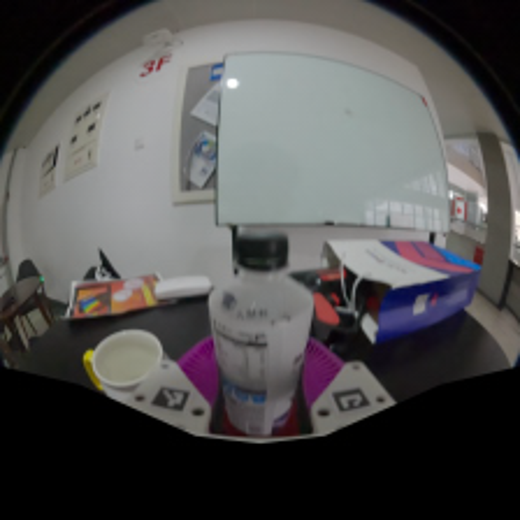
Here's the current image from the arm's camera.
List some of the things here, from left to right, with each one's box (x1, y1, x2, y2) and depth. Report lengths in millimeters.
- orange magazine: [67, 274, 165, 318], 378 mm
- white mug: [84, 330, 162, 402], 152 mm
- white eraser: [156, 276, 211, 299], 406 mm
- bulletin board: [172, 63, 221, 204], 1078 mm
- glass whiteboard: [216, 53, 448, 232], 669 mm
- blue and white box: [323, 241, 481, 344], 253 mm

